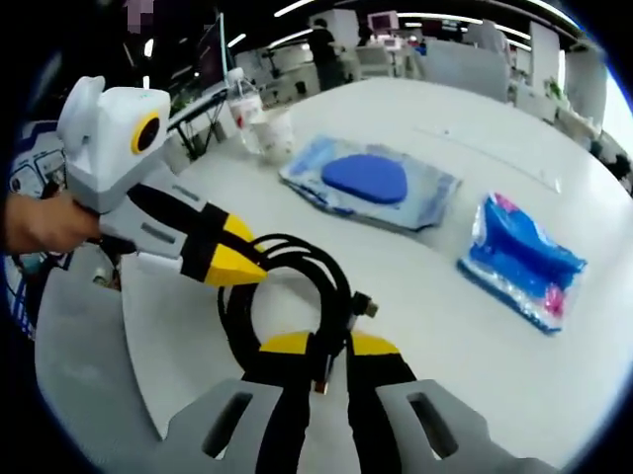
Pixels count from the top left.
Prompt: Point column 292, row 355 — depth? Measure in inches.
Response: 3.1

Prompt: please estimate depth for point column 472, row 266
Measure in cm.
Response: 14.1

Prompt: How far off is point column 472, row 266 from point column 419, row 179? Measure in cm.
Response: 11.7

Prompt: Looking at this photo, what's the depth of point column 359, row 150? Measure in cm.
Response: 27.1

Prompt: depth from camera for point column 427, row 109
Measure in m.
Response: 0.389

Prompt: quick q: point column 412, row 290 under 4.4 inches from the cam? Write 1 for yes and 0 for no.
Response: 0

